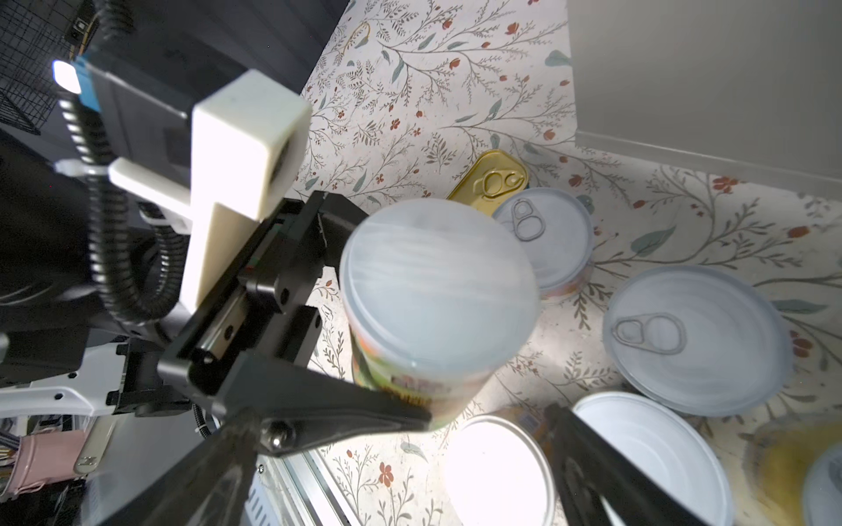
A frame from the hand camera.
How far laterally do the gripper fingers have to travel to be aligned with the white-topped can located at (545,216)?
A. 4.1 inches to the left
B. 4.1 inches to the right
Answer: B.
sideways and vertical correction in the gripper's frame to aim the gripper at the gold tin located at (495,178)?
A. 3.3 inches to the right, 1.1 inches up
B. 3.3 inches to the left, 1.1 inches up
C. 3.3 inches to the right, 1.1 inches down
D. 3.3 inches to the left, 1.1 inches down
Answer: A.
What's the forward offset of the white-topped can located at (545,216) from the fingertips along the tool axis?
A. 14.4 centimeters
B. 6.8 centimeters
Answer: A.
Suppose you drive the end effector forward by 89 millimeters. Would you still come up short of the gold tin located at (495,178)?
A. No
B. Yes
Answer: B.
